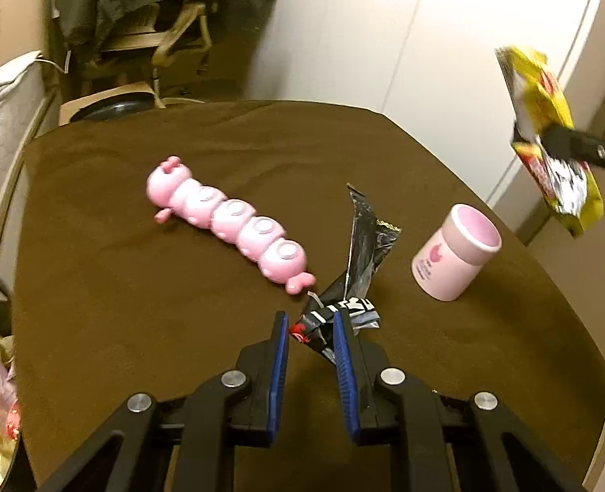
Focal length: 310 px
Question: What depth would a depth sensor at the camera report for the pink caterpillar toy at (227, 223)? Roughly is fine.
Answer: 21cm.

Question: I'm trying to tell which is farther from the camera, pixel (80, 365) or the pink cup at (456, 253).
Answer: The pink cup at (456, 253).

Question: Depth estimate for pixel (211, 197), please. Roughly is fine.
Answer: 21cm.

Question: The brown table at (163, 328): how much farther than pixel (281, 354)? Roughly is fine.
Answer: 7cm.

Question: Okay, the black crumpled wrapper at (364, 253) versus pixel (305, 76): which one's closer to the camera?
Answer: The black crumpled wrapper at (364, 253).

Question: Let me know the depth of pixel (279, 42). Roughly is fine.
Answer: 110cm.

Question: Depth of pixel (73, 307) from the viewer? Roughly is fine.
Answer: 15cm.

